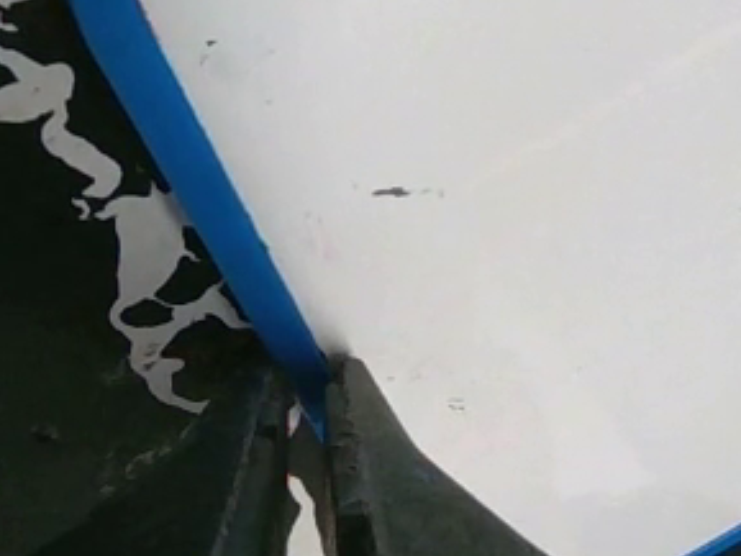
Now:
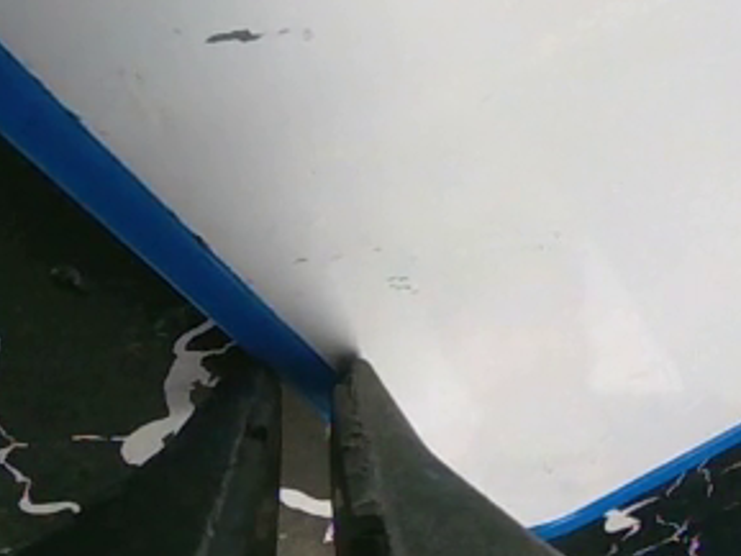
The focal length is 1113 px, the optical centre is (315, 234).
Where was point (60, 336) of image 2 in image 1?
[41, 485]
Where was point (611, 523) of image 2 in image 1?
out of view
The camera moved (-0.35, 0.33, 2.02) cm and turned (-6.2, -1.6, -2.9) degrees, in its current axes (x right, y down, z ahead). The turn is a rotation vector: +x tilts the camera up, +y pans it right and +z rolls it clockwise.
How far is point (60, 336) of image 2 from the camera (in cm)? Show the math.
Same point in image 1: (41, 485)
Lens distortion: small
With the camera's turn undone = (41, 485) rotated by (6.2, 1.6, 2.9) degrees = (69, 347)
Disparity in y = 347 - 336 = 11 px
Pixels from centre = 347 - 234 = 113 px
Depth = (focal length · move down - pixels from centre · move ahead) / disparity = (1113 · 0.33 - 113 · 2.02) / 11 = (367.29 - 228.26) / 11 = 139.03 / 11 = 12.6 cm
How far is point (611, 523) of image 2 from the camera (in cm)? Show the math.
Same point in image 1: out of view, so can't triangulate
Estimated depth ≈ 24.1 cm
